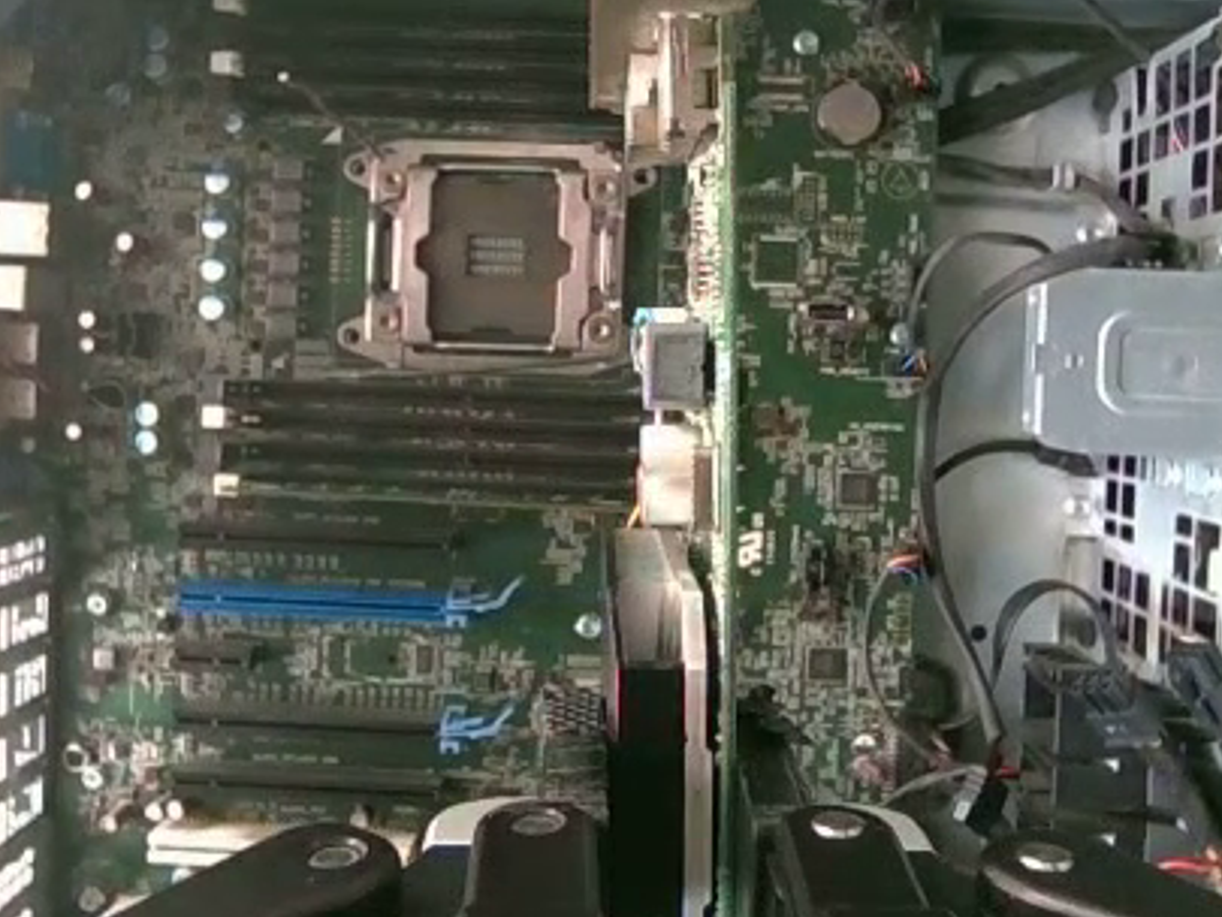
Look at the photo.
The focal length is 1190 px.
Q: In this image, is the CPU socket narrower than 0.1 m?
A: yes
